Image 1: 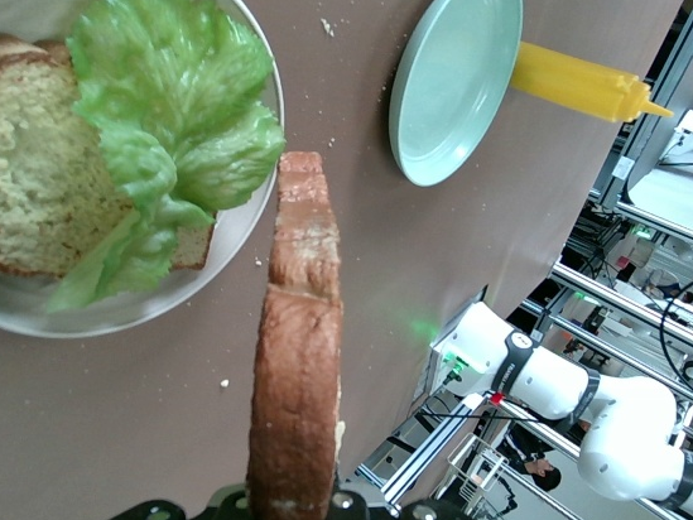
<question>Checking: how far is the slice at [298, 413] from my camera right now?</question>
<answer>Maybe 91 mm.</answer>
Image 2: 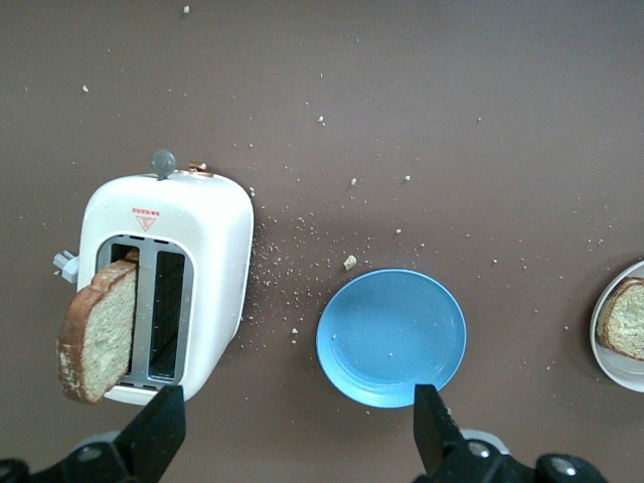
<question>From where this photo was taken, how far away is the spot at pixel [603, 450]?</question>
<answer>Somewhere near 576 mm.</answer>
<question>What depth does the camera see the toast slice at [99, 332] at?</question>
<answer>310 mm from the camera.</answer>
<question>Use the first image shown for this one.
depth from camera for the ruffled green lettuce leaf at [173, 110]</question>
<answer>That's 246 mm.</answer>
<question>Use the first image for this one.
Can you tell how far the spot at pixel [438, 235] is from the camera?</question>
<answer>The camera is 676 mm from the spot at pixel [438, 235].</answer>
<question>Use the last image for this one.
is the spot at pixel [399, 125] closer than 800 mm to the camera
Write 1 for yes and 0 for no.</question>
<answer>1</answer>
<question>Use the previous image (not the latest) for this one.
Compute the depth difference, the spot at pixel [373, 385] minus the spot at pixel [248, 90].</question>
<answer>The spot at pixel [373, 385] is farther by 507 mm.</answer>
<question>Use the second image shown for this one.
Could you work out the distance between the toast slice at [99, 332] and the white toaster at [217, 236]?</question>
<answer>I get 122 mm.</answer>
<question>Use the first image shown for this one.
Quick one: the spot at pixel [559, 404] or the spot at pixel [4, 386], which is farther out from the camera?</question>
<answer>The spot at pixel [559, 404] lies farther out.</answer>
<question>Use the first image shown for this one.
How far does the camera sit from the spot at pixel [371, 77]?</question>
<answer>It's 402 mm away.</answer>
